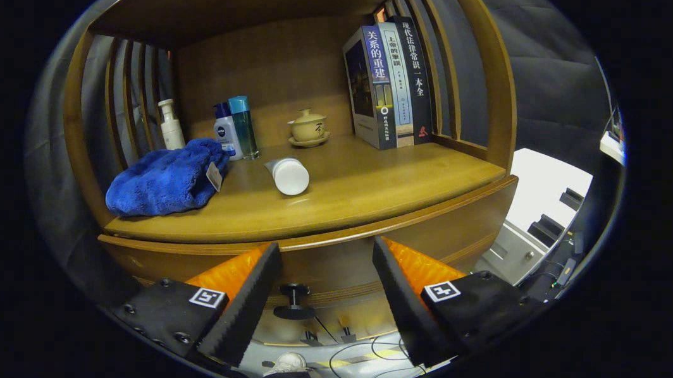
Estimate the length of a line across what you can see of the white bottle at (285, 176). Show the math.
Actual span ≈ 3.6 cm
Opposite edges: (274, 183), (304, 167)
Span in the image = sqrt((304 - 274)^2 + (183 - 167)^2) = 34 px
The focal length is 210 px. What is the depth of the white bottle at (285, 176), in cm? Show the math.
Distance = focal length * actual span / span in the image = 210 * 3.6 / 34 = 22.2 cm
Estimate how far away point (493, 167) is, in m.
0.190
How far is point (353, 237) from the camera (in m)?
0.138
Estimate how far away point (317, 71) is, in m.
0.428
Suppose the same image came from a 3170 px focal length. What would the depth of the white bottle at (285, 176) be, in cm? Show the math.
Distance = focal length * actual span / span in the image = 3170 * 3.6 / 34 = 335.6 cm
